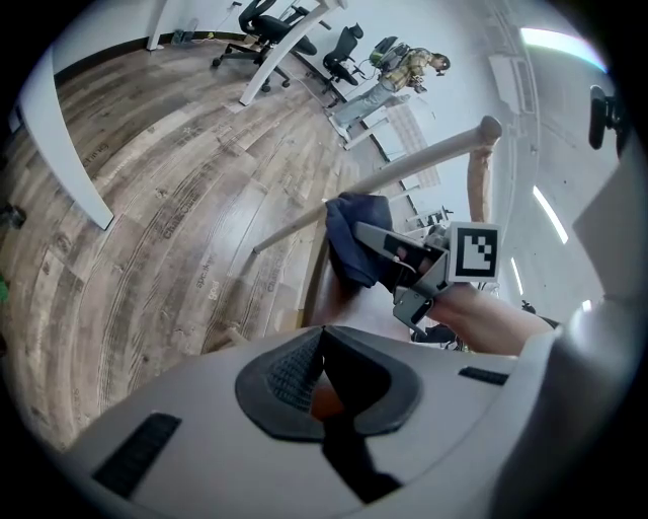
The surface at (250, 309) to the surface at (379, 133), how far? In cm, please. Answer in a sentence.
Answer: Taking depth into account, the surface at (250, 309) and the surface at (379, 133) are 361.0 centimetres apart.
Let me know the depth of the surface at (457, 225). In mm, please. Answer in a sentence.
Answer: The distance from the camera to the surface at (457, 225) is 131 millimetres.
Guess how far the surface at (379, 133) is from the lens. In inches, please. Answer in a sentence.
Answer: The depth of the surface at (379, 133) is 98.3 inches.
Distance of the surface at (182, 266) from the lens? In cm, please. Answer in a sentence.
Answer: The distance from the camera to the surface at (182, 266) is 36.3 centimetres.
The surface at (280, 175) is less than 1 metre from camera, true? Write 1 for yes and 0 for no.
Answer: 1
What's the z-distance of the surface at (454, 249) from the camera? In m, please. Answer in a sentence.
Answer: The surface at (454, 249) appears at a camera distance of 0.134 metres.
